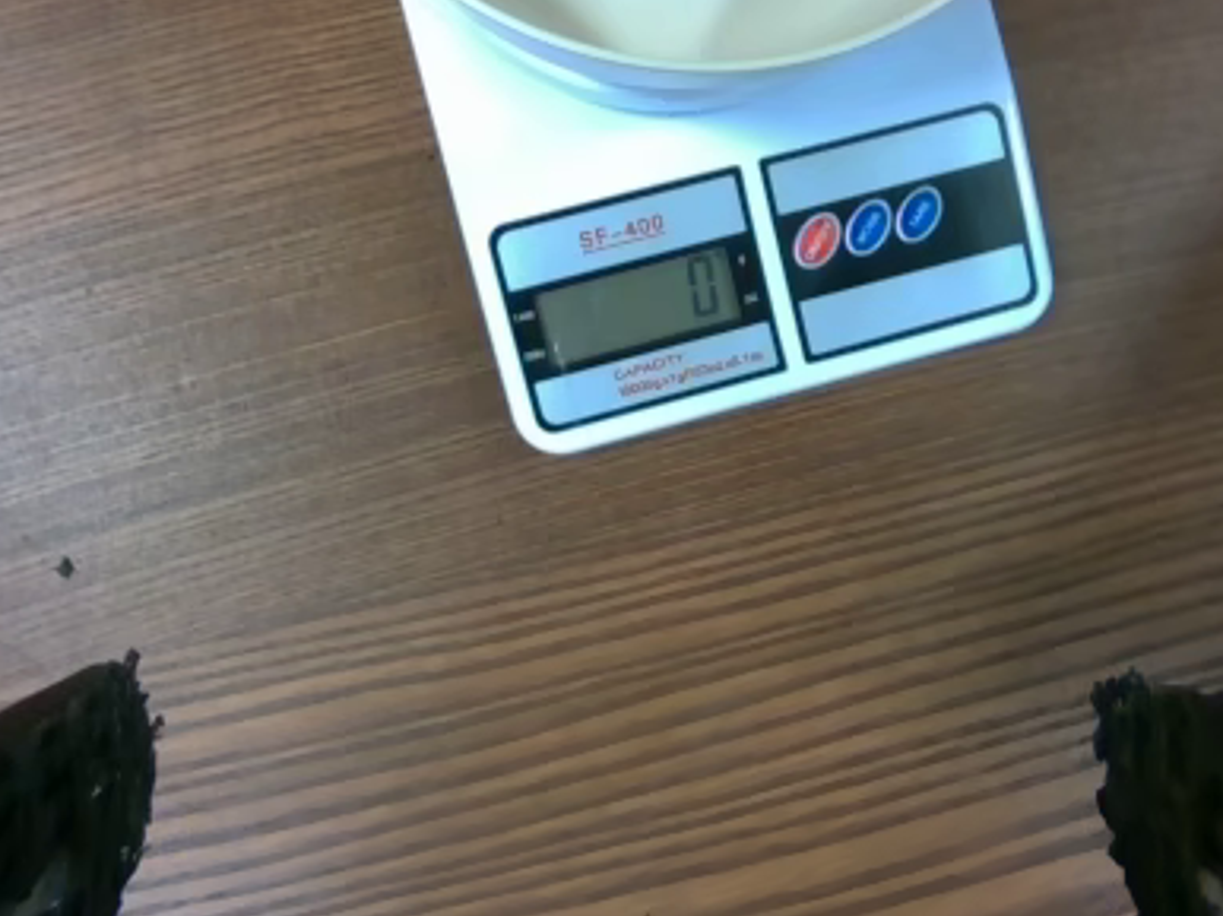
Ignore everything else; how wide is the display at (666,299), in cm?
2.0
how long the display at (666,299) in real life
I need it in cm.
5.0
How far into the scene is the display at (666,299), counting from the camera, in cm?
27.1
